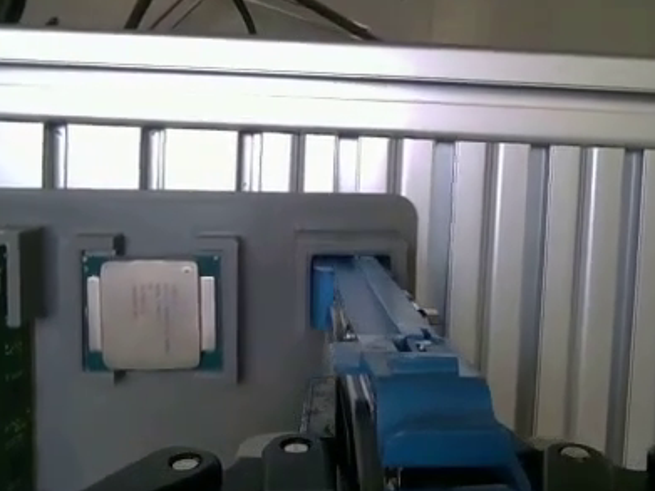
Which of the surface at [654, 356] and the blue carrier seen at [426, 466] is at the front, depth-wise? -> The blue carrier seen at [426, 466].
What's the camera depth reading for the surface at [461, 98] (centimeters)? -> About 28.6 cm.
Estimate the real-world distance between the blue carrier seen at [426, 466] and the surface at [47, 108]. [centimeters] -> About 23.3 cm.
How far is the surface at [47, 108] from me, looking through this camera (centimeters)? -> About 27.8 cm.
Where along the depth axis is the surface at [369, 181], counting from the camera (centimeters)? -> About 28.5 cm.
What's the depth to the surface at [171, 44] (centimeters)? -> About 27.9 cm.
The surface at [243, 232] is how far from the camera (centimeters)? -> About 27.9 cm.
